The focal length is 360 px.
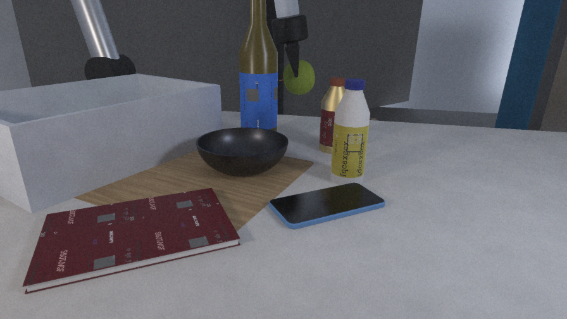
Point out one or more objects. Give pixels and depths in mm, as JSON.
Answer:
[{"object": "bottle", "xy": [350, 135], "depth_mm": 546}, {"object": "book", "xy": [127, 237], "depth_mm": 415}, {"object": "phone", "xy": [324, 205], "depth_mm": 500}, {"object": "bowl", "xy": [242, 146], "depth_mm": 685}]

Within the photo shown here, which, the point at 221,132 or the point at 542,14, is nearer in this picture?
the point at 221,132

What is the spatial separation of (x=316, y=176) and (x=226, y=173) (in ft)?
0.496

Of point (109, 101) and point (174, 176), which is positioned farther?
point (109, 101)

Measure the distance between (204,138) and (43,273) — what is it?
336 millimetres

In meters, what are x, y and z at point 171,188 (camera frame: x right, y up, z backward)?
(-0.174, -0.045, -0.559)

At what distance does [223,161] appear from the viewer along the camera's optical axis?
551 millimetres

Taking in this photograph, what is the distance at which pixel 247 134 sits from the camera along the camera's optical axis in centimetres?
68.9

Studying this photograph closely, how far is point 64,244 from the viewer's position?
15.76 inches

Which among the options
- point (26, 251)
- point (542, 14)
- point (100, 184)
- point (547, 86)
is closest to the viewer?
point (26, 251)

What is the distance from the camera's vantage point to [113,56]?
37.21 inches

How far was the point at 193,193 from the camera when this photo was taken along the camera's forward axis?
1.714 feet

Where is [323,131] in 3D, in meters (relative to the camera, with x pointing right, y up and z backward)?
(0.078, 0.056, -0.712)

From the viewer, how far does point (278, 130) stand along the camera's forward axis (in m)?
0.859

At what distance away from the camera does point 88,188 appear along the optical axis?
1.778 feet

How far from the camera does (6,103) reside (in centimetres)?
64.3

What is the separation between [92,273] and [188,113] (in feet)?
1.236

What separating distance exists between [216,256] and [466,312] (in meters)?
0.254
